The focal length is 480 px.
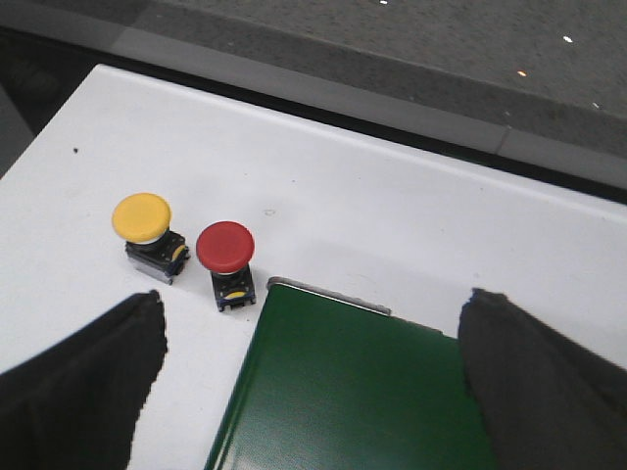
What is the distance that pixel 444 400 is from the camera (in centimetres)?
27.6

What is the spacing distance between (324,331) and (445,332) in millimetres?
120

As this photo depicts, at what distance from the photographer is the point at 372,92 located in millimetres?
428

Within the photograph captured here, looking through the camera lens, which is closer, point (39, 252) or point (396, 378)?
point (396, 378)

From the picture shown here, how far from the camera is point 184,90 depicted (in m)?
0.488

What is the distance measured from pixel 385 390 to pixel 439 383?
3.2 cm

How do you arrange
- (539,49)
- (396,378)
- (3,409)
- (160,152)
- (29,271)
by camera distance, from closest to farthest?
1. (3,409)
2. (396,378)
3. (29,271)
4. (539,49)
5. (160,152)

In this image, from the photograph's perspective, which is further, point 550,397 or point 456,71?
point 456,71

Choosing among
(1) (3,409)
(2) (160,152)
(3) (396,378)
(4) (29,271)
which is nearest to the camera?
(1) (3,409)

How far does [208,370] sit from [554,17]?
0.413 meters

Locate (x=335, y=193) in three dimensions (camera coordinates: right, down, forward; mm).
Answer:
(19, -18, 430)

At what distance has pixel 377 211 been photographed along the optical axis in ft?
1.384

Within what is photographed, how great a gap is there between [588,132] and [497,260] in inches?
4.91

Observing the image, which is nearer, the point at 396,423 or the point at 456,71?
the point at 396,423

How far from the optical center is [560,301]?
0.386m

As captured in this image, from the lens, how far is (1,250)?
38.1cm

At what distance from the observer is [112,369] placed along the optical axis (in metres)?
0.087

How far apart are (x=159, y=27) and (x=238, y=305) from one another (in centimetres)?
26.8

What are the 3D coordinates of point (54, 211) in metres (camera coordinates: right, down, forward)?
(-0.217, -0.002, 0.404)

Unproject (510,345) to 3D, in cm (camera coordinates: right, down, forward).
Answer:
(3.7, 2.5, 9.1)

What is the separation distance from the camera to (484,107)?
400 millimetres

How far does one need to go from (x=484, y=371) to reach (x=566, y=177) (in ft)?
1.327

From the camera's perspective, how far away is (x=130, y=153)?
441 mm
